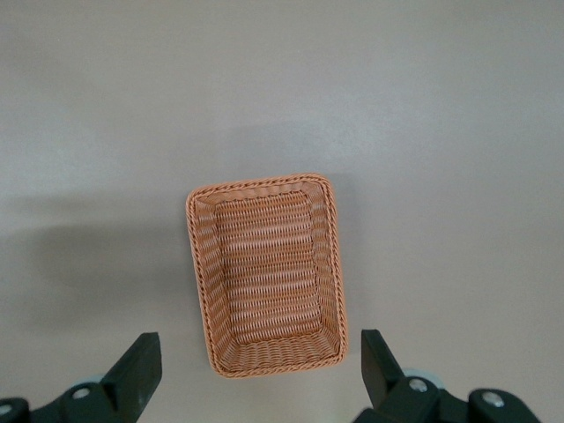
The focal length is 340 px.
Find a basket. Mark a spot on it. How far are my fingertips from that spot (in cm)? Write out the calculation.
Where the fingertips would meet: at (261, 337), depth ≈ 16.4 cm
Basket: at (265, 242), depth ≈ 62.7 cm
Ahead = object depth - fingertip depth = 62.7 - 16.4 = 46.3 cm
Right of the fingertips ≈ -2.3 cm
Down from the fingertips ≈ -0.5 cm
Straight-line distance = √(ahead² + right² + down²) = √(46.3² + (-2.3)² + (-0.5)²) = 46.4 cm
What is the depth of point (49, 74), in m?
0.589
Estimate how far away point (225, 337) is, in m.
0.627
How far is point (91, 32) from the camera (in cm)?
58.1
